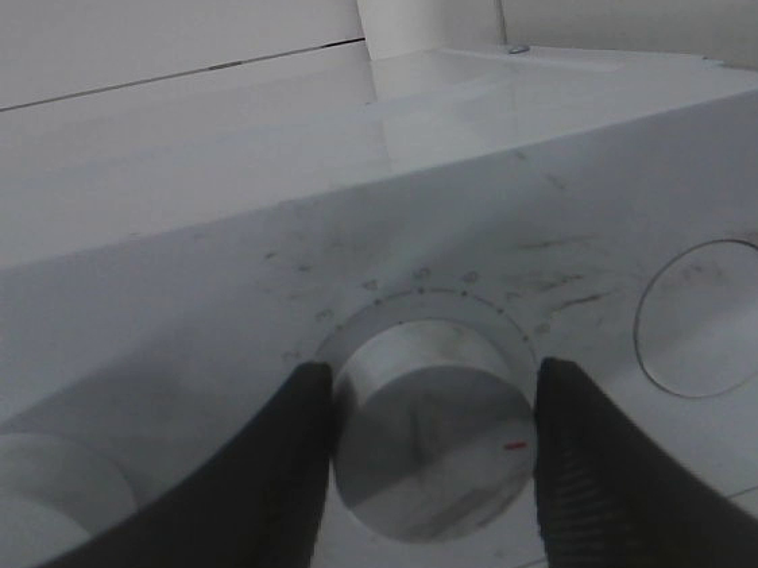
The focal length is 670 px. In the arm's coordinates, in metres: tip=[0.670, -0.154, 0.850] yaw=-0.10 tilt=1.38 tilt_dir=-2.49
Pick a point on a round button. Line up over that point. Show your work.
Round button: pixel (711, 312)
Spot straight below the gripper: (432, 414)
Offset right in the image ≈ -0.007 m, ignoring height (the point only appears right of the landing spot because of the viewpoint)
Offset up in the image ≈ -0.010 m, ignoring height (the point only appears above the landing spot because of the viewpoint)
Image right, in the arm's axes = (cos(yaw), sin(yaw)) = (cos(-0.10), sin(-0.10)) = (0.995, -0.100)
Image up, in the arm's axes = (-sin(yaw), cos(yaw)) = (0.100, 0.995)
Move = offset right × image right + offset up × image up = -0.007 × (0.995, -0.100) + (-0.010) × (0.100, 0.995) = (-0.008, -0.009) m
Target = tip + move = (0.670, -0.154) + (-0.008, -0.009) = (0.662, -0.163) m
Distance to move = √((-0.008)² + (-0.009)²) = 0.012 m
Lined up before the move (within 0.02 m)? 0.012 < 0.02, so yes
